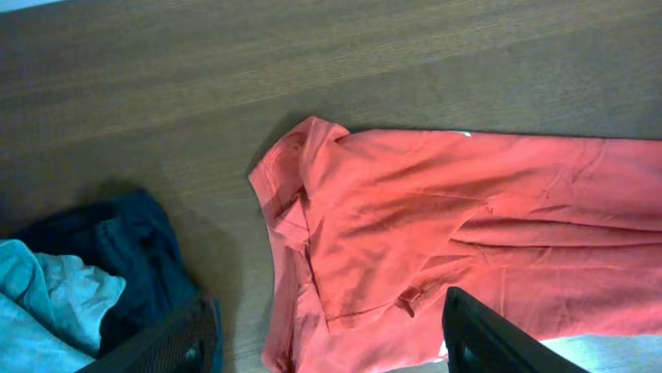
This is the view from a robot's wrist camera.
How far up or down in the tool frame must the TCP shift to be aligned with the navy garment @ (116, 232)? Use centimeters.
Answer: It's 9.9 centimeters down.
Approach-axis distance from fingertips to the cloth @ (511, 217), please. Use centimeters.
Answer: 24.6 centimeters in the pointing direction.
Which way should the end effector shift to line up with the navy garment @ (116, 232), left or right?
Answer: Left, no doubt.
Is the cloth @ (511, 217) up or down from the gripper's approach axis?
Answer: It's down.
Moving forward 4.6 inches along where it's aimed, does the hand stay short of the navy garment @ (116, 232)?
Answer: yes
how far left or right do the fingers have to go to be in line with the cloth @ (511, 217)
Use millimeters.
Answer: It's 198 millimeters to the right.
